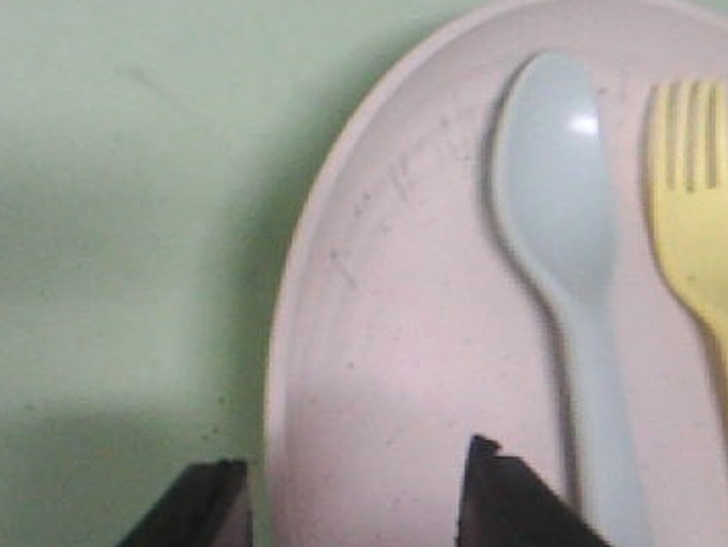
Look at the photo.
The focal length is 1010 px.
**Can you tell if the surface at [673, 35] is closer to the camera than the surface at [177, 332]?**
Nope.

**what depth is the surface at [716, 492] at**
I'd say 220 mm.

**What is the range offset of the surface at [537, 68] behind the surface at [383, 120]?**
Roughly 31 mm farther from the camera.

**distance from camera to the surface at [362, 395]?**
I'd estimate 179 mm.

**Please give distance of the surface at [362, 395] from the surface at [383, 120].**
Somewhere around 49 mm.

